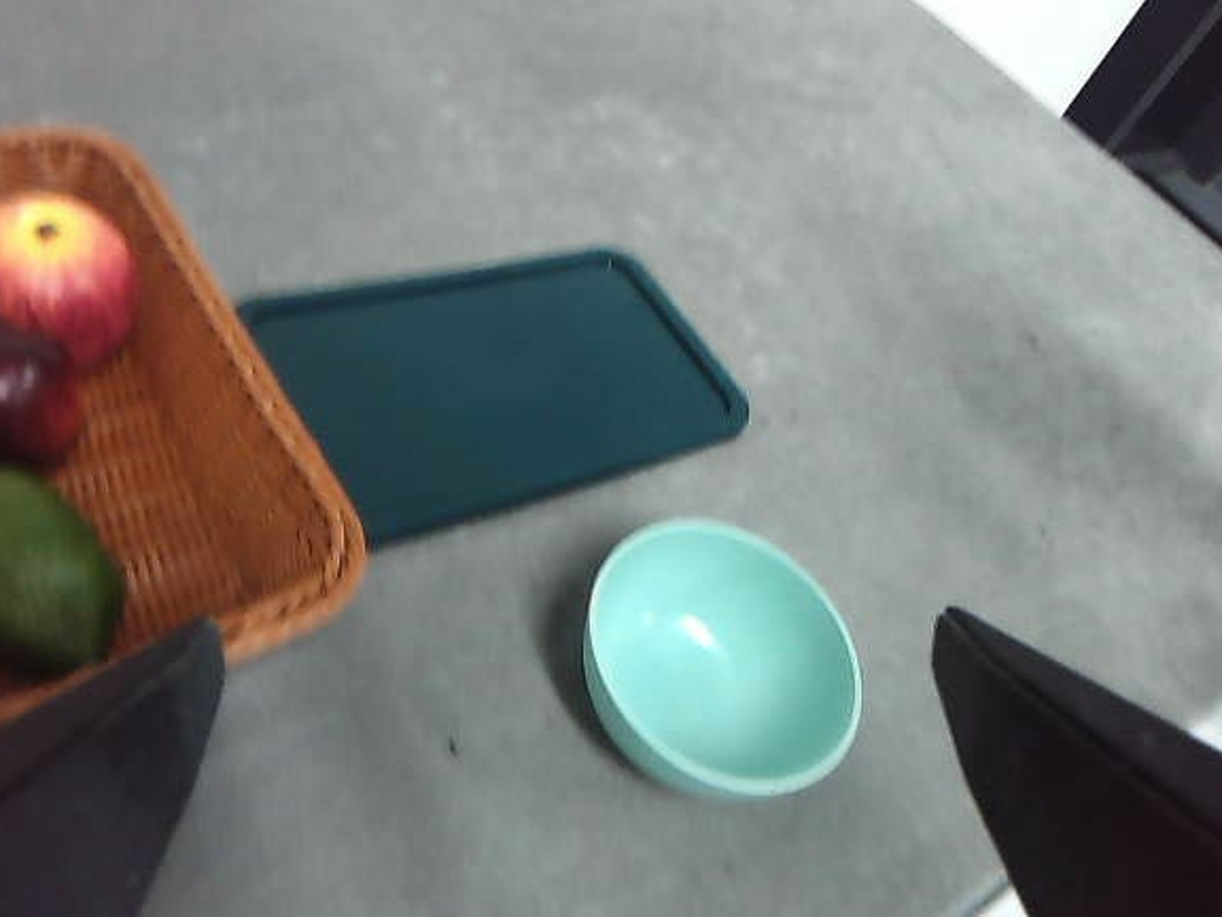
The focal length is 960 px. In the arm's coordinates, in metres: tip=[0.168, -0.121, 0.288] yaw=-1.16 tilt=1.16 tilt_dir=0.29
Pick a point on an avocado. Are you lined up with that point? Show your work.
Avocado: at (26, 578)
Going straight down, the gripper lands: below the picture
Gap right in the picture ≈ -0.138 m
Gap up in the picture ≈ 0.124 m
Picture right, in the arm's axes = (cos(yaw), sin(yaw)) = (cos(-1.16), sin(-1.16)) = (0.399, -0.917)
Picture up, in the arm's axes = (-sin(yaw), cos(yaw)) = (0.917, 0.399)
Move = gap right * picture right + gap up * picture up = -0.138 * (0.399, -0.917) + 0.124 * (0.917, 0.399) = (0.059, 0.176) m
Target = tip + move = (0.168, -0.121) + (0.059, 0.176) = (0.227, 0.055) m
Distance to move = sqrt(0.059^2 + 0.176^2) = 0.186 m
Lined up (within 0.02 m)? 0.186 >= 0.02, so no
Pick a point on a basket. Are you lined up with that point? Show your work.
Basket: at (196, 472)
Going straight down, the gripper lands: below the picture
Gap right in the picture ≈ -0.108 m
Gap up in the picture ≈ 0.214 m
Picture right, in the arm's axes = (cos(yaw), sin(yaw)) = (cos(-1.16), sin(-1.16)) = (0.399, -0.917)
Picture up, in the arm's axes = (-sin(yaw), cos(yaw)) = (0.917, 0.399)
Move = gap right * picture right + gap up * picture up = -0.108 * (0.399, -0.917) + 0.214 * (0.917, 0.399) = (0.153, 0.184) m
Target = tip + move = (0.168, -0.121) + (0.153, 0.184) = (0.321, 0.063) m
Distance to move = sqrt(0.153^2 + 0.184^2) = 0.239 m
Lined up (within 0.02 m)? 0.239 >= 0.02, so no
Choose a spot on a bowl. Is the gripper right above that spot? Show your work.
Bowl: at (724, 684)
Going straight down, the gripper lands: below the picture
Gap right in the picture ≈ 0.139 m
Gap up in the picture ≈ 0.157 m
Picture right, in the arm's axes = (cos(yaw), sin(yaw)) = (cos(-1.16), sin(-1.16)) = (0.399, -0.917)
Picture up, in the arm's axes = (-sin(yaw), cos(yaw)) = (0.917, 0.399)
Move = gap right * picture right + gap up * picture up = 0.139 * (0.399, -0.917) + 0.157 * (0.917, 0.399) = (0.199, -0.065) m
Target = tip + move = (0.168, -0.121) + (0.199, -0.065) = (0.367, -0.186) m
Distance to move = sqrt(0.199^2 + (-0.065)^2) = 0.209 m
Lined up (within 0.02 m)? 0.209 >= 0.02, so no
